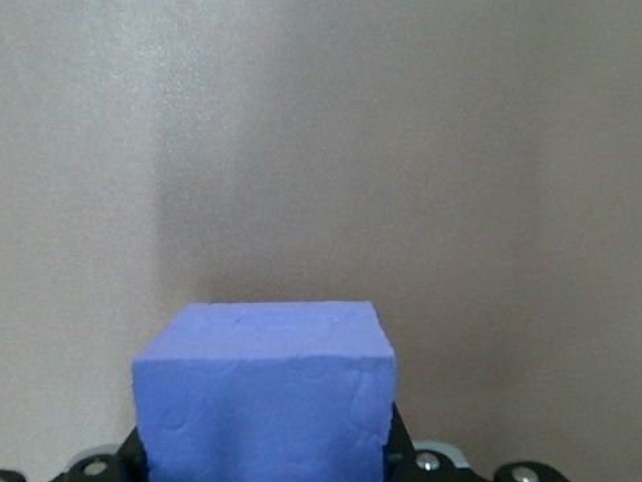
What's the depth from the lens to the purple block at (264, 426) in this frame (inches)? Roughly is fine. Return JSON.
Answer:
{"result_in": 5}
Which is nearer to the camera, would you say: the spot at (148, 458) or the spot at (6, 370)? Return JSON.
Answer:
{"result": "spot at (148, 458)"}
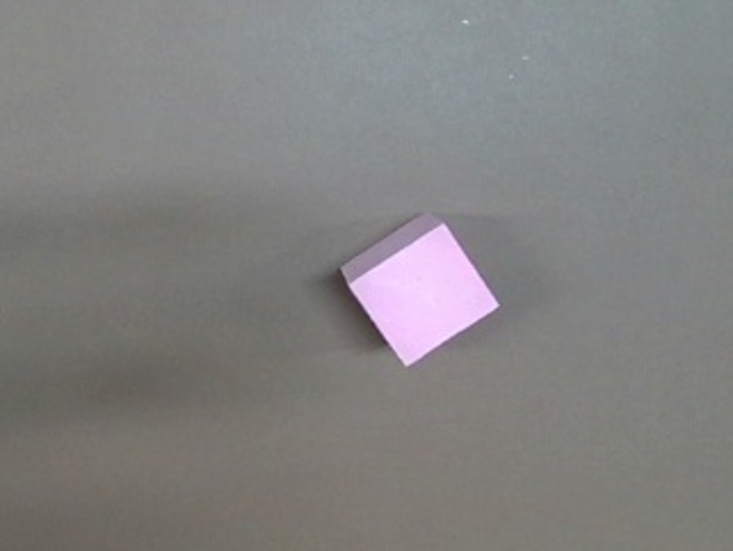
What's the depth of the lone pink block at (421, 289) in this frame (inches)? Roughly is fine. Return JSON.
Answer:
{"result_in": 20}
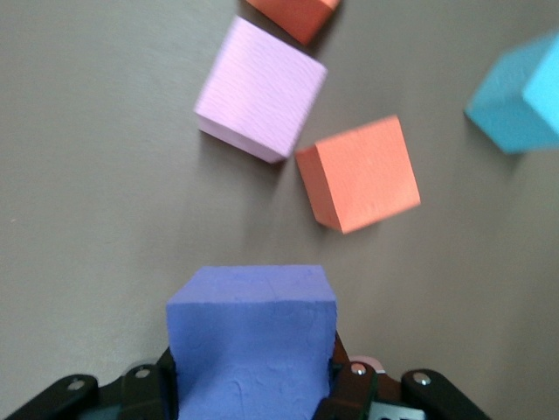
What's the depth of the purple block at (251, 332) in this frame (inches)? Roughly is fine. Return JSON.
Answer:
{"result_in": 5}
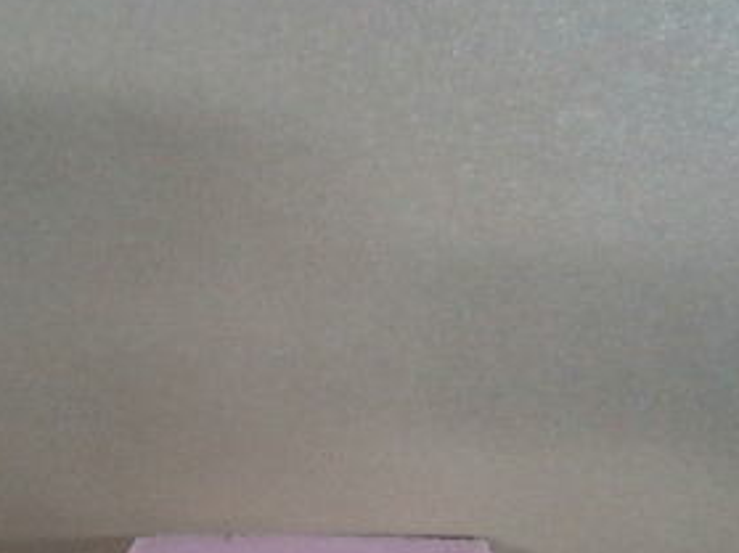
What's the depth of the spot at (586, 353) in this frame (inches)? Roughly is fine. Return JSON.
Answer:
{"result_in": 7}
